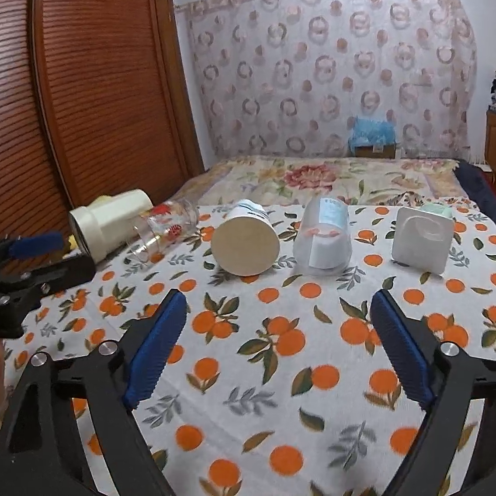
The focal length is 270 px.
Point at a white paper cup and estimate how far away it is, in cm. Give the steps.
Pixel: (244, 244)
Endpoints: (225, 270), (268, 217)
Size in pixels = √((268 - 225)² + (270 - 217)²) = 68 px
True size ≈ 7.4 cm
Distance = focal length × true size / size in pixels = 270 × 7.4 / 68 = 29.4 cm
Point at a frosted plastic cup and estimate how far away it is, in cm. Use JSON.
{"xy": [169, 222], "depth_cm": 34.7}
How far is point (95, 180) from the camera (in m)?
0.87
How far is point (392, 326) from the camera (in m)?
0.09
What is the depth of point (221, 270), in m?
0.31
